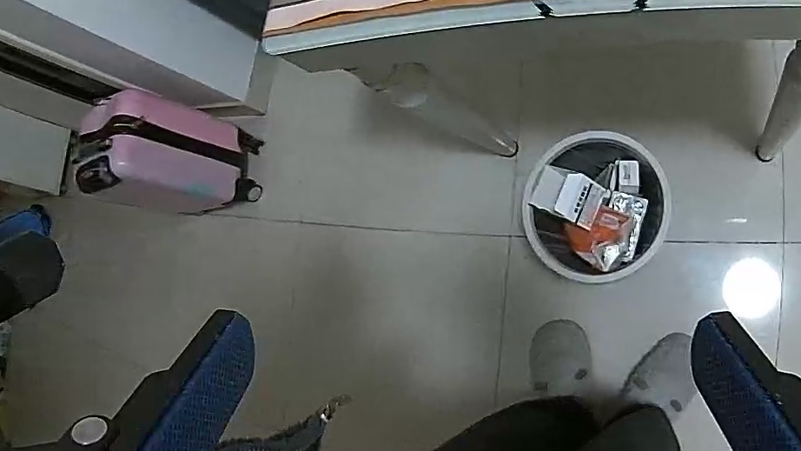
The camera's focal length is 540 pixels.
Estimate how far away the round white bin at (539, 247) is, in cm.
89.3
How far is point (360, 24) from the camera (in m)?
0.527
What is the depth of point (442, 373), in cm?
112.8
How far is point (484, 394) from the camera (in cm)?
108.5
